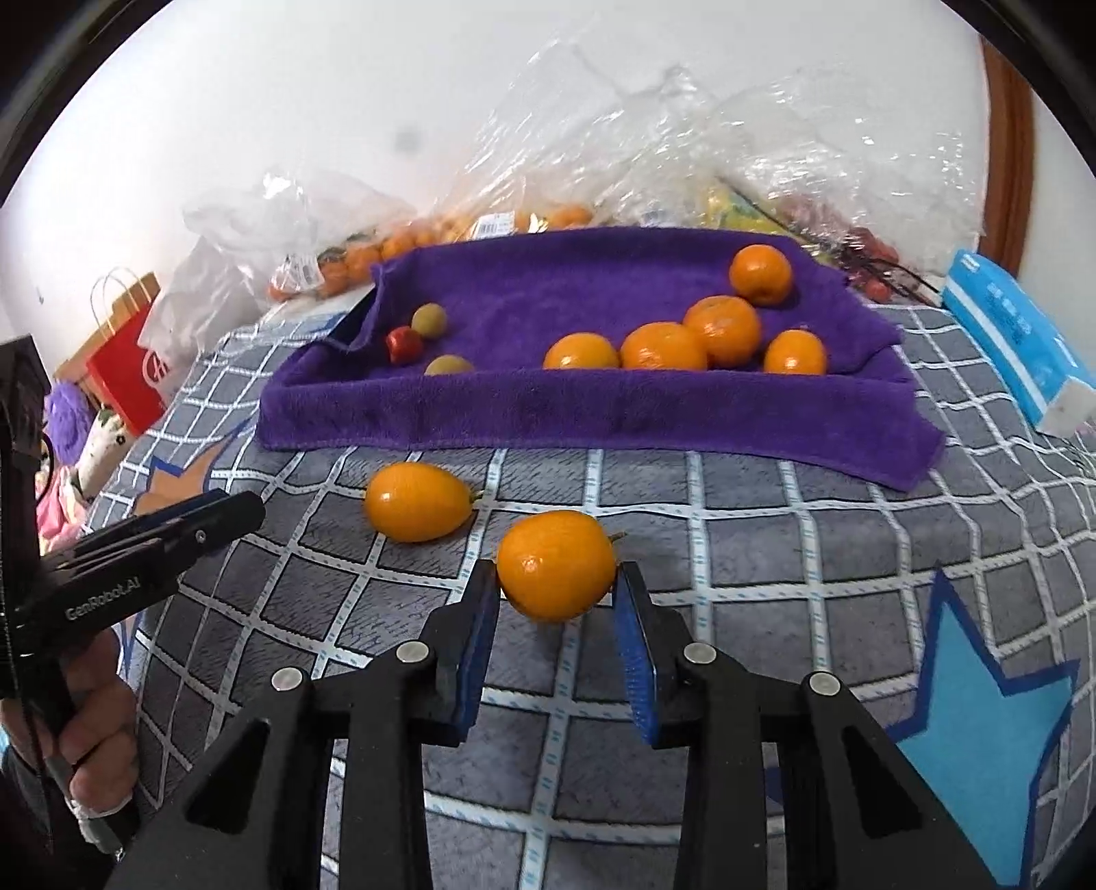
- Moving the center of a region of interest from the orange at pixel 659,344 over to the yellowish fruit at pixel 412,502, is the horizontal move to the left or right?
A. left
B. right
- A
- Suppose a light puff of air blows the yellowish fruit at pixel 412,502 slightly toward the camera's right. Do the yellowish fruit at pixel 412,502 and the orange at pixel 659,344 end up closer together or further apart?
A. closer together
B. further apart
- A
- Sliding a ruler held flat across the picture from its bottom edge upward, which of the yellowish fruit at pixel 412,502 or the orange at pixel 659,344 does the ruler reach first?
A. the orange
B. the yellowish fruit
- B
